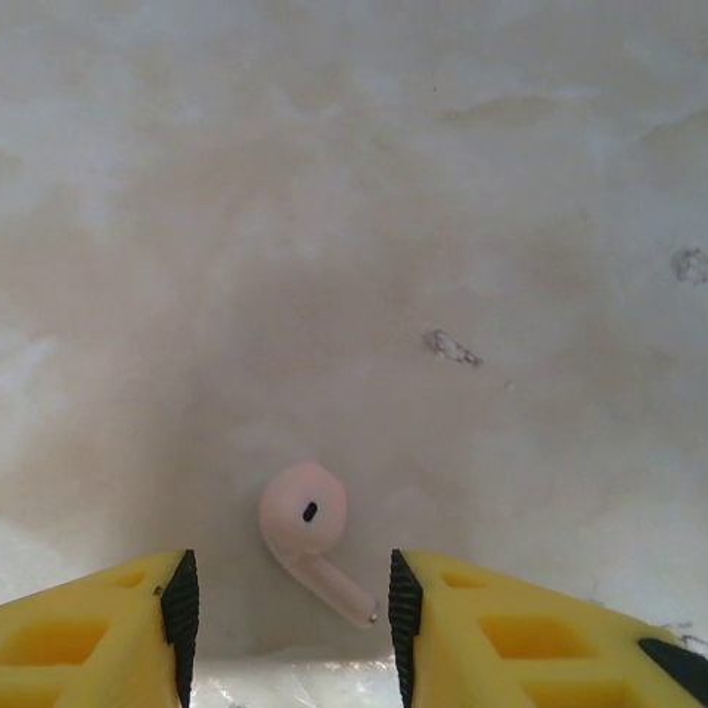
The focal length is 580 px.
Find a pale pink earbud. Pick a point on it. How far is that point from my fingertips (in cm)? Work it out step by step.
Where the fingertips would meet: at (296, 579), depth ≈ 9.3 cm
Pale pink earbud: at (303, 505), depth ≈ 11.0 cm
Ahead = object depth - fingertip depth = 11.0 - 9.3 = 1.7 cm
Right of the fingertips ≈ 0.1 cm
Down from the fingertips ≈ -0.8 cm
Distance = √(ahead² + right² + down²) = √(1.7² + 0.1² + (-0.8)²) = 1.9 cm
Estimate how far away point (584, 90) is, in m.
0.112
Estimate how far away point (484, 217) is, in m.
0.111
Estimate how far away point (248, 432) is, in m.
0.109
